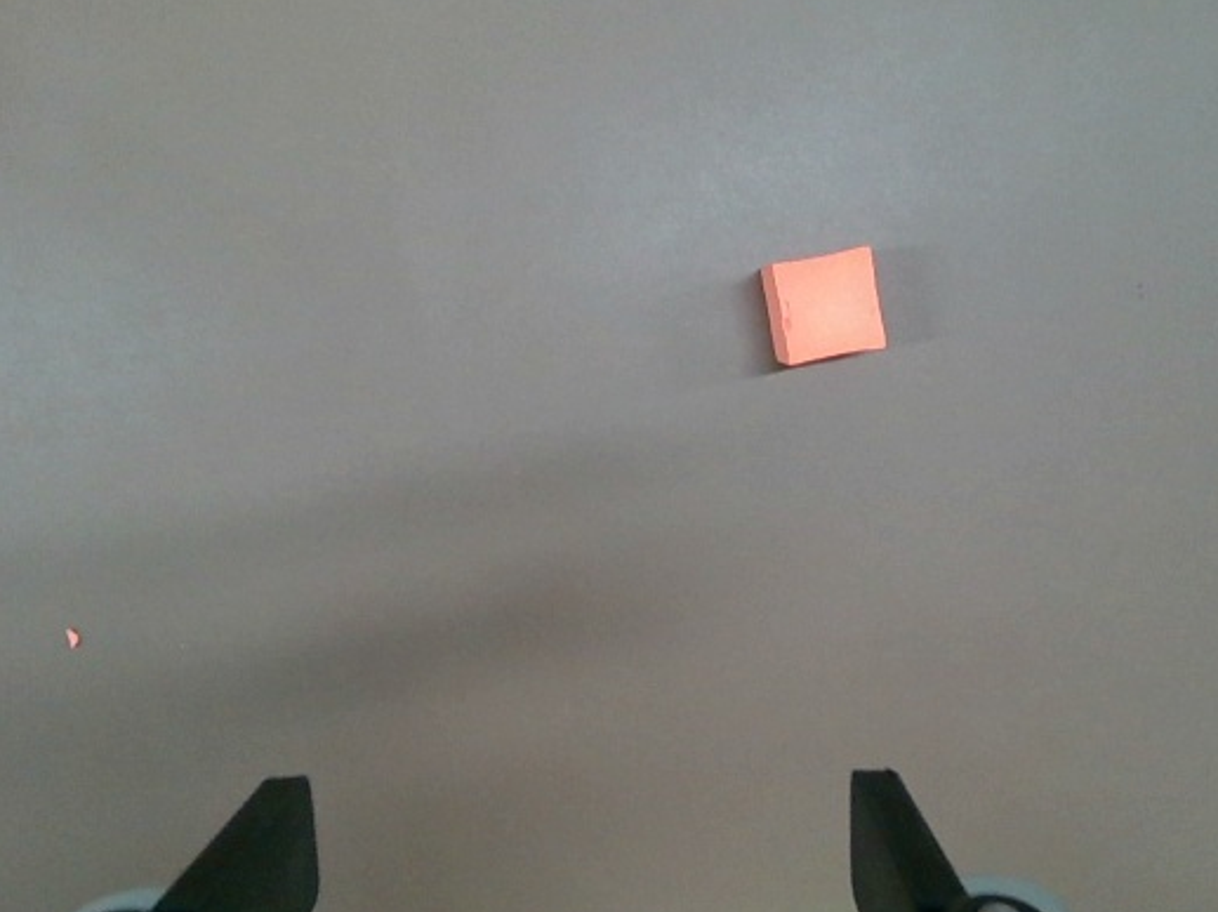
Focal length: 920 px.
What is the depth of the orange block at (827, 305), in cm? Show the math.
True span ~ 6.8 cm
Opposite edges: (768, 317), (877, 296)
Span in pixels = sqrt((877 - 768)**2 + (317 - 296)**2) = 111 px
Distance = focal length * true span / span in pixels = 920 * 6.8 / 111 = 56.4 cm
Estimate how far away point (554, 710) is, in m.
0.652
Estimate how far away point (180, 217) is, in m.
0.601
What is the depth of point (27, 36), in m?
0.583
